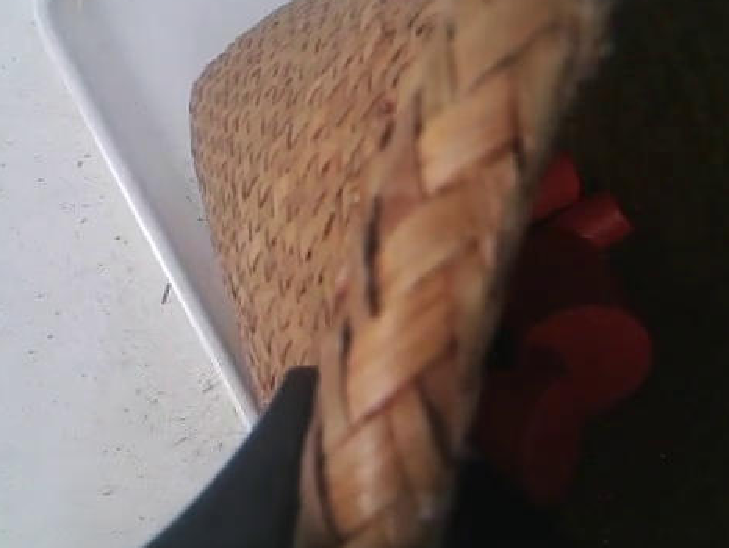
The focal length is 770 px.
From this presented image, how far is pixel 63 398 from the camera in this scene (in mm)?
303

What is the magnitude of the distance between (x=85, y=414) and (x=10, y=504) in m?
0.040

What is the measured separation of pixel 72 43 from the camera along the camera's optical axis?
1.032 ft

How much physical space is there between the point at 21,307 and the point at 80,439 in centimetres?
5.6

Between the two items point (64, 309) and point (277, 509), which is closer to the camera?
point (277, 509)

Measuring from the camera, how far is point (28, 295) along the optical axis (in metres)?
0.303

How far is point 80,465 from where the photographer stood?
303 millimetres

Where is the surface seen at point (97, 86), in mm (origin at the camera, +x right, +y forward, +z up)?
(-112, 316, 78)

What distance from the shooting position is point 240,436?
0.325 meters

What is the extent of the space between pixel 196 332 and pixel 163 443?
46mm

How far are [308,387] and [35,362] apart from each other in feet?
0.753

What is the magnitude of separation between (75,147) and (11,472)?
5.05 inches

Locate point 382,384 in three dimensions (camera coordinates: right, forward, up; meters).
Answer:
(0.002, 0.071, -0.010)

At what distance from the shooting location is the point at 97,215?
31.4cm

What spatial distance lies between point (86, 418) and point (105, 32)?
16.0cm

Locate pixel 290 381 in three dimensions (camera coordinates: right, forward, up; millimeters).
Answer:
(-11, 110, -15)

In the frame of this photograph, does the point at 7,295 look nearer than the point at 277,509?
No

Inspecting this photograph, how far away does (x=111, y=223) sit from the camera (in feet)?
1.036

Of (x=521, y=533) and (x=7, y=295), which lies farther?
(x=7, y=295)

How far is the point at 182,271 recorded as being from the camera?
1.043 ft

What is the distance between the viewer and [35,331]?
0.992ft
